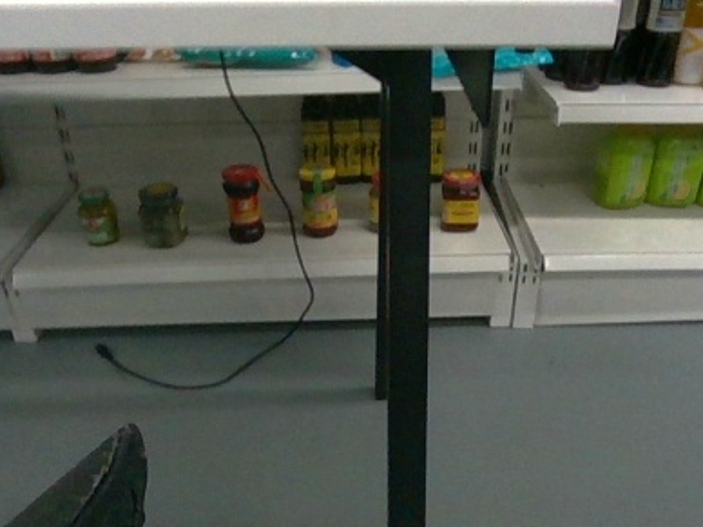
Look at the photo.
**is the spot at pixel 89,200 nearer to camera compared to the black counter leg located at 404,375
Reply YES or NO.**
NO.

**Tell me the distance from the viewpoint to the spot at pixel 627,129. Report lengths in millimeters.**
~1379 millimeters.

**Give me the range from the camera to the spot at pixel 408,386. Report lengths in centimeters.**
~64.4 centimeters.

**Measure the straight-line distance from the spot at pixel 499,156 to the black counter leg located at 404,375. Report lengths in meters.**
~1.058 meters.

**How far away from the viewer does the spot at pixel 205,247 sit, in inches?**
~53.4 inches.

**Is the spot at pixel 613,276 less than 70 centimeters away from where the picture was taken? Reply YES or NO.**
NO.

